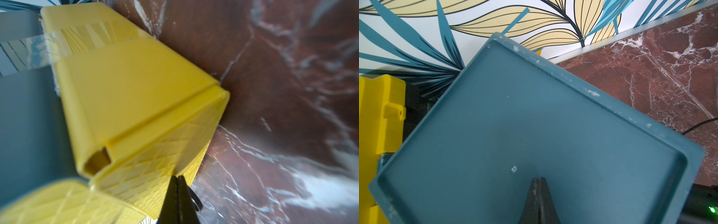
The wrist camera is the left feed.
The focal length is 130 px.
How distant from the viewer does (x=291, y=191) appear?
0.07m

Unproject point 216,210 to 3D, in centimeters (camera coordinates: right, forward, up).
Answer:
(5.6, 17.6, -13.1)

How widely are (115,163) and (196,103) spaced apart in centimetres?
4.1

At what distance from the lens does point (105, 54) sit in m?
0.08

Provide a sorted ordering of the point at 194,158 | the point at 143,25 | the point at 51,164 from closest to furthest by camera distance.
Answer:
the point at 51,164 → the point at 194,158 → the point at 143,25

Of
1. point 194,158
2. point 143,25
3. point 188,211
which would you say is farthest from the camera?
point 143,25

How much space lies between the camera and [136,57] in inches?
3.09

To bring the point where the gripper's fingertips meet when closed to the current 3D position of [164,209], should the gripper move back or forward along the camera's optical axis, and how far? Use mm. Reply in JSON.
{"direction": "back", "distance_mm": 31}

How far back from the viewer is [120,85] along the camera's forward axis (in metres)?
0.06

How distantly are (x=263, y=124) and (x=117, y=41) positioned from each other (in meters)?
0.10

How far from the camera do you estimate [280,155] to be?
0.07 meters

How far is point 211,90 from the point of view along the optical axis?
0.07 meters

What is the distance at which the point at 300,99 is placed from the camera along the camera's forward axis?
0.05m

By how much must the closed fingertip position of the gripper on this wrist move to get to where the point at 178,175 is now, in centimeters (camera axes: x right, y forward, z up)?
(0.2, 0.8, 0.1)

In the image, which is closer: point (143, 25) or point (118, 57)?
point (118, 57)

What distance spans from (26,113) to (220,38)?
9.2cm

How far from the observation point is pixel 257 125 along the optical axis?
6.8cm

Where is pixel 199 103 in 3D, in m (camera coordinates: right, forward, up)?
(0.011, 0.061, 0.003)

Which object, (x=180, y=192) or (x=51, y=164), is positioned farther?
(x=180, y=192)

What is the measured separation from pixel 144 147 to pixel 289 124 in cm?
6.3

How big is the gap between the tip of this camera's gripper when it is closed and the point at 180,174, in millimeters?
8

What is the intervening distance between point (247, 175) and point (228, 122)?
41mm

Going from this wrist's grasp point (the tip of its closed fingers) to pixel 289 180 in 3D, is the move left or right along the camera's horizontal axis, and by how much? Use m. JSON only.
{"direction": "right", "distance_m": 0.059}

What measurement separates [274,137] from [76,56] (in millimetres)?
118

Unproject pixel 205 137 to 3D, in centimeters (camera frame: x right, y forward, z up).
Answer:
(2.0, 8.6, -1.8)

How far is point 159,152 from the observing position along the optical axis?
2.28 inches

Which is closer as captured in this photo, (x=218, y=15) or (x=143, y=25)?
(x=218, y=15)
